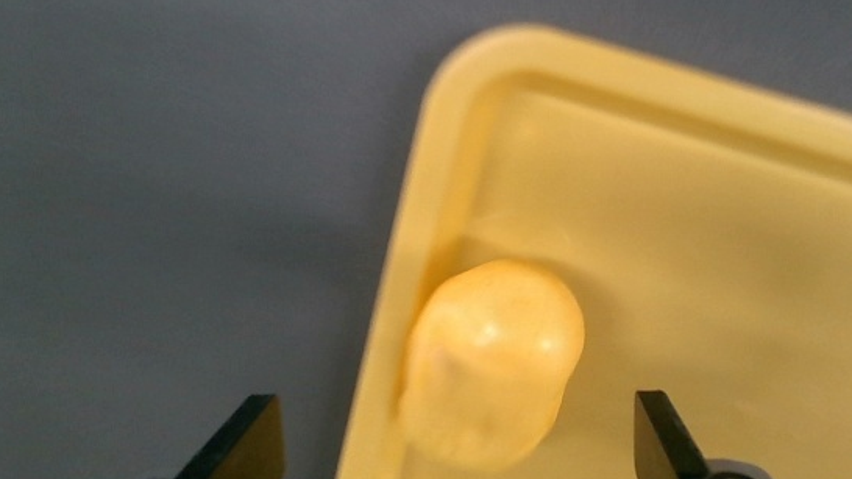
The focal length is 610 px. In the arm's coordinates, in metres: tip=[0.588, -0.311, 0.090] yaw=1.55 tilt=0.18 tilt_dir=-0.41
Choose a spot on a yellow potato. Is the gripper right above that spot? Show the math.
Yellow potato: at (495, 359)
Spot straight below the gripper: (476, 352)
Error right in the image ≈ 0.007 m
Error up in the image ≈ -0.002 m
Image right, in the arm's axes = (cos(yaw), sin(yaw)) = (cos(1.55), sin(1.55)) = (0.021, 1.000)
Image up, in the arm's axes = (-sin(yaw), cos(yaw)) = (-1.000, 0.021)
Move = error right × image right + error up × image up = 0.007 × (0.021, 1.000) + (-0.002) × (-1.000, 0.021) = (0.002, 0.007) m
Goal = tip + move = (0.588, -0.311) + (0.002, 0.007) = (0.590, -0.304) m
Distance to move = √(0.002² + 0.007²) = 0.007 m
Lined up (within 0.02 m)? 0.007 < 0.02, so yes
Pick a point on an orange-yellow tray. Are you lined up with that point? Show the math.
Orange-yellow tray: at (743, 227)
Spot straight below the gripper: (476, 352)
Error right in the image ≈ 0.102 m
Error up in the image ≈ 0.030 m
Image right, in the arm's axes = (cos(yaw), sin(yaw)) = (cos(1.55), sin(1.55)) = (0.021, 1.000)
Image up, in the arm's axes = (-sin(yaw), cos(yaw)) = (-1.000, 0.021)
Move = error right × image right + error up × image up = 0.102 × (0.021, 1.000) + 0.030 × (-1.000, 0.021) = (-0.028, 0.103) m
Goal = tip + move = (0.588, -0.311) + (-0.028, 0.103) = (0.560, -0.208) m
Distance to move = √((-0.028)² + 0.103²) = 0.107 m
Lined up (within 0.02 m)? 0.107 ≥ 0.02, so no
